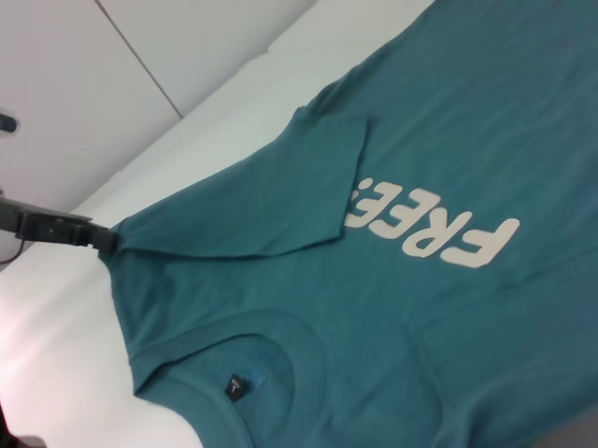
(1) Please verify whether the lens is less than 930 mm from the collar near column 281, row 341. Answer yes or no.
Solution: yes
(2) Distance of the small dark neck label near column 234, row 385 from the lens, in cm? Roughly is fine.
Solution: 39 cm
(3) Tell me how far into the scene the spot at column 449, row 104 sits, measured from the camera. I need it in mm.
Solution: 528 mm
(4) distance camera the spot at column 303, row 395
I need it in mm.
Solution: 354 mm
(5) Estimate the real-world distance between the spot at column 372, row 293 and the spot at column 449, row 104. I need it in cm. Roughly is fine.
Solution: 23 cm
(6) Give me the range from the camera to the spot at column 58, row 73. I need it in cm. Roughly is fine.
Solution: 84 cm
